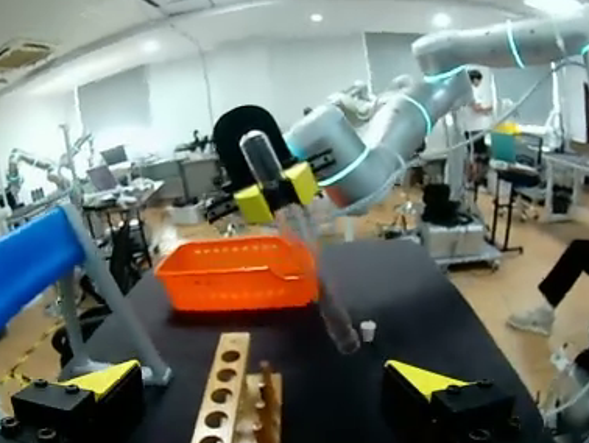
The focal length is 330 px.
**Question:** Compare the depth of the spot at pixel (25, 94) and the spot at pixel (433, 309). Which is farther?
**Answer:** the spot at pixel (25, 94)

**Question:** Where along the depth axis is the rack near (228, 442), counting from the camera, in mm? No need to be exact. Don't use digits.
**Answer:** two hundred twenty-six millimetres

**Question:** If I'm looking through this camera, how far away is the spot at pixel (200, 35), in mm? No need to be exact. Don't use digits.
**Answer:** four thousand twenty millimetres

**Question:** How far is the rack near (228, 442) to the spot at pixel (373, 270), in mm? No need to be exact. Don't use digits.
**Answer:** five hundred twenty millimetres

**Question:** Depth of the spot at pixel (209, 286) from the viewer, in mm? No need to be exact. Don't use digits.
**Answer:** five hundred fifty-nine millimetres

**Question:** please estimate depth for the spot at pixel (493, 325)
Report lengths in mm. No need to be exact. Don't use digits.
**Answer:** one thousand five hundred thirty-seven millimetres

**Question:** Can you tell how far the spot at pixel (373, 270) is from the camera, in mm? No need to be exact. Don't use digits.
**Answer:** six hundred ninety millimetres

